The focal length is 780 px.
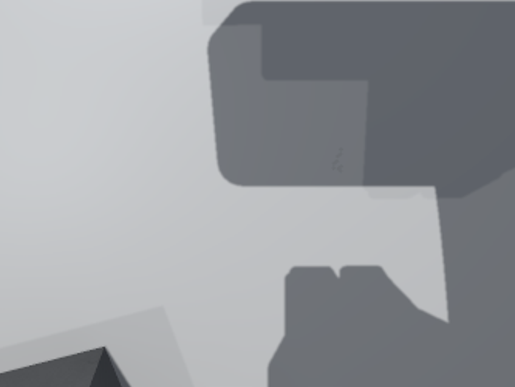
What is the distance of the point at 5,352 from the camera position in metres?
0.165

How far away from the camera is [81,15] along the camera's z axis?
0.141 metres

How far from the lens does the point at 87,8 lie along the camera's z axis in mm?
141

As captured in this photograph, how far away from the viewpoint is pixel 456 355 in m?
0.164

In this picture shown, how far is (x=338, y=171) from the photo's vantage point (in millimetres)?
150

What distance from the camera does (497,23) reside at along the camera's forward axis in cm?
14.1

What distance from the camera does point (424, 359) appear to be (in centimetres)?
16.4

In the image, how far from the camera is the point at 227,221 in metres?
0.154

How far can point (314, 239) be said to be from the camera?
0.155m
